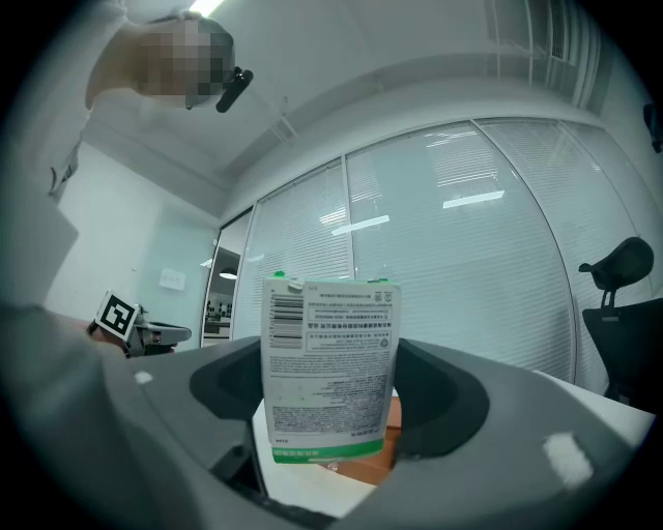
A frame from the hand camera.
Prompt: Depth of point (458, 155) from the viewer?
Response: ~68.0 centimetres.

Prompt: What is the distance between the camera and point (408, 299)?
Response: ~64.0 centimetres.

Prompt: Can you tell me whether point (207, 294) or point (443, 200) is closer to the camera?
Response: Point (443, 200).

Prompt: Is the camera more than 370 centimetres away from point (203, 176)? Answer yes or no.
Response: No.

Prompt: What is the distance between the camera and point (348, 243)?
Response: ~86.4 centimetres.

